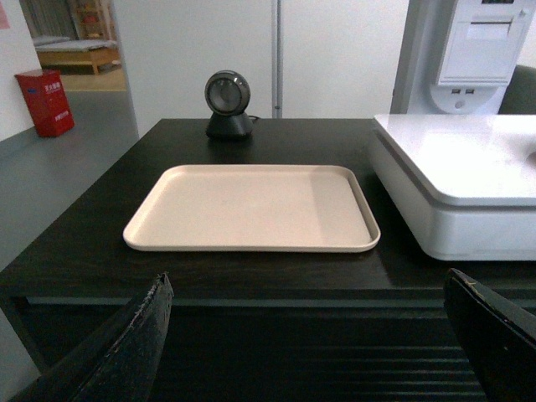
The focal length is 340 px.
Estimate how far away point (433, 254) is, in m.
0.35
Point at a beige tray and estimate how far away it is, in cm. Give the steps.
Location: (251, 209)
Endpoints: (139, 207), (370, 209)
Span in pixels = sqrt((370 - 139)^2 + (209 - 207)^2) = 231 px
True span ≈ 30.6 cm
Distance = focal length * true span / span in pixels = 340 * 30.6 / 231 = 45.0 cm
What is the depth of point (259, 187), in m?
0.52
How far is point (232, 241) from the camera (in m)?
0.40
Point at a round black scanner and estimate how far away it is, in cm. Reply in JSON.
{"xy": [228, 102], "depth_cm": 68.6}
